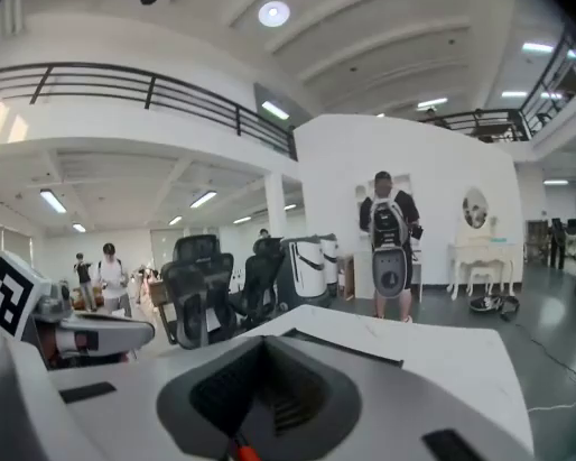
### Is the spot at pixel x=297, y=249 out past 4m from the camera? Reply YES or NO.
NO

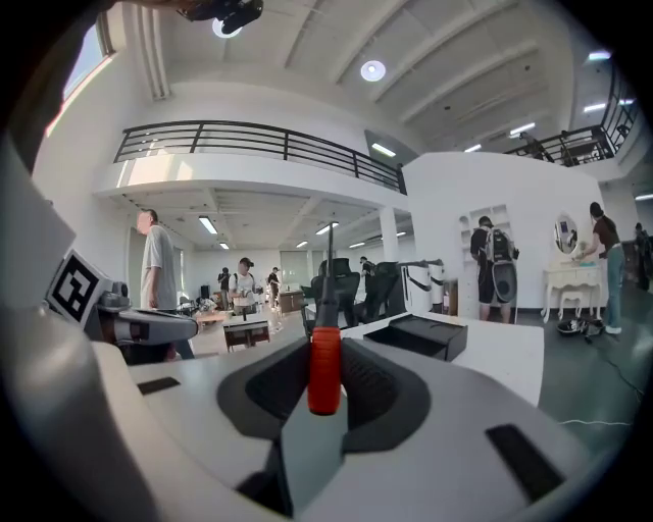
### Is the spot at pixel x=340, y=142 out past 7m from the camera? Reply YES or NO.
NO

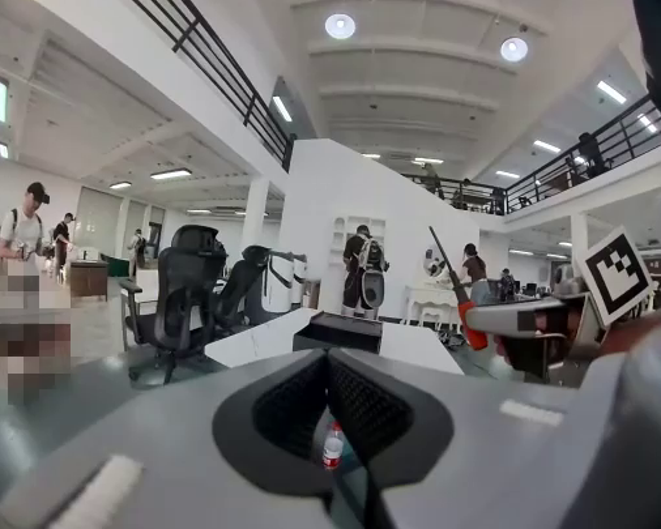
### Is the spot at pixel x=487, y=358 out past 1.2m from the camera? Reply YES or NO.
YES

